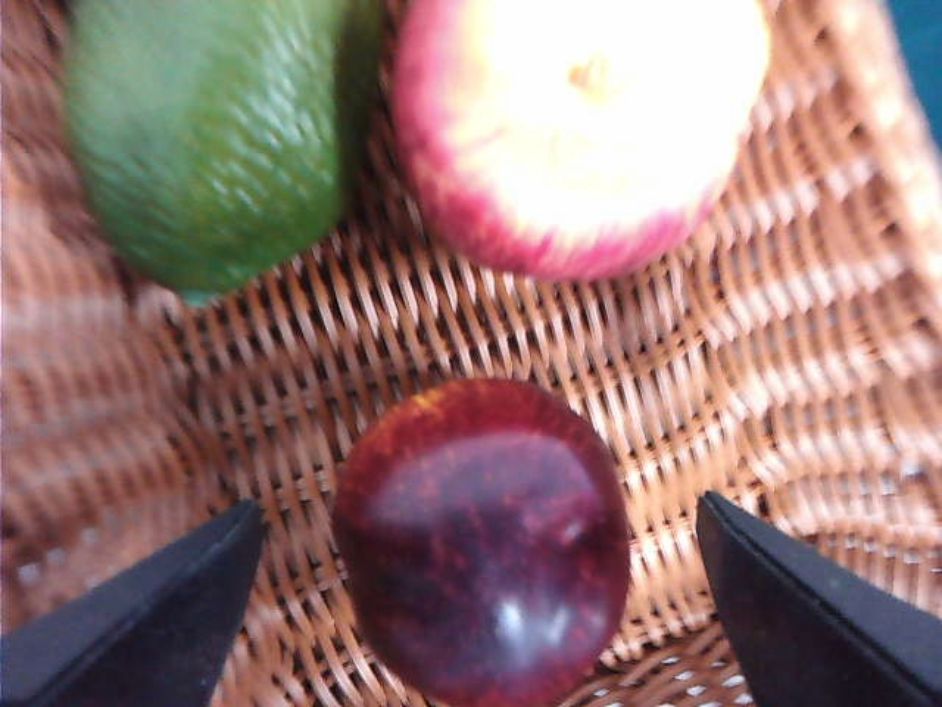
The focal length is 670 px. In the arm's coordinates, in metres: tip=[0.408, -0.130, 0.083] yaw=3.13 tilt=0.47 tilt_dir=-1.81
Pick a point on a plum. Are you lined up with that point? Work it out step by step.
Plum: at (484, 547)
Where the gripper would land: (487, 515)
Gap right in the image ≈ -0.001 m
Gap up in the image ≈ -0.003 m
Image right, in the arm's axes = (cos(yaw), sin(yaw)) = (cos(3.13), sin(3.13)) = (-1.000, 0.012)
Image up, in the arm's axes = (-sin(yaw), cos(yaw)) = (-0.012, -1.000)
Move = gap right × image right + gap up × image up = -0.001 × (-1.000, 0.012) + (-0.003) × (-0.012, -1.000) = (0.001, 0.003) m
Goal = tip + move = (0.408, -0.130) + (0.001, 0.003) = (0.409, -0.127) m
Distance to move = √(0.001² + 0.003²) = 0.003 m
Lined up (within 0.02 m)? 0.003 < 0.02, so yes
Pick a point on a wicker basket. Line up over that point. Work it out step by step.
Wicker basket: at (736, 339)
Where the gripper would land: (487, 515)
Gap right in the image ≈ 0.071 m
Gap up in the image ≈ 0.039 m
Image right, in the arm's axes = (cos(yaw), sin(yaw)) = (cos(3.13), sin(3.13)) = (-1.000, 0.012)
Image up, in the arm's axes = (-sin(yaw), cos(yaw)) = (-0.012, -1.000)
Move = gap right × image right + gap up × image up = 0.071 × (-1.000, 0.012) + 0.039 × (-0.012, -1.000) = (-0.071, -0.038) m
Goal = tip + move = (0.408, -0.130) + (-0.071, -0.038) = (0.337, -0.168) m
Distance to move = √((-0.071)² + (-0.038)²) = 0.081 m
Lined up to begin with (within 0.02 m)? 0.081 ≥ 0.02, so no
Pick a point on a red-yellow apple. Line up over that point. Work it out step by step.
Red-yellow apple: at (582, 120)
Where the gripper would land: (487, 515)
Gap right in the image ≈ 0.014 m
Gap up in the image ≈ 0.067 m
Image right, in the arm's axes = (cos(yaw), sin(yaw)) = (cos(3.13), sin(3.13)) = (-1.000, 0.012)
Image up, in the arm's axes = (-sin(yaw), cos(yaw)) = (-0.012, -1.000)
Move = gap right × image right + gap up × image up = 0.014 × (-1.000, 0.012) + 0.067 × (-0.012, -1.000) = (-0.015, -0.067) m
Goal = tip + move = (0.408, -0.130) + (-0.015, -0.067) = (0.393, -0.197) m
Distance to move = √((-0.015)² + (-0.067)²) = 0.069 m
Lined up to begin with (within 0.02 m)? 0.069 ≥ 0.02, so no
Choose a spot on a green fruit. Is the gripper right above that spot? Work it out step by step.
Green fruit: at (208, 124)
Where the gripper would land: (487, 515)
Gap right in the image ≈ -0.049 m
Gap up in the image ≈ 0.068 m
Image right, in the arm's axes = (cos(yaw), sin(yaw)) = (cos(3.13), sin(3.13)) = (-1.000, 0.012)
Image up, in the arm's axes = (-sin(yaw), cos(yaw)) = (-0.012, -1.000)
Move = gap right × image right + gap up × image up = -0.049 × (-1.000, 0.012) + 0.068 × (-0.012, -1.000) = (0.048, -0.069) m
Goal = tip + move = (0.408, -0.130) + (0.048, -0.069) = (0.456, -0.199) m
Distance to move = √(0.048² + (-0.069)²) = 0.084 m
Lined up (within 0.02 m)? 0.084 ≥ 0.02, so no
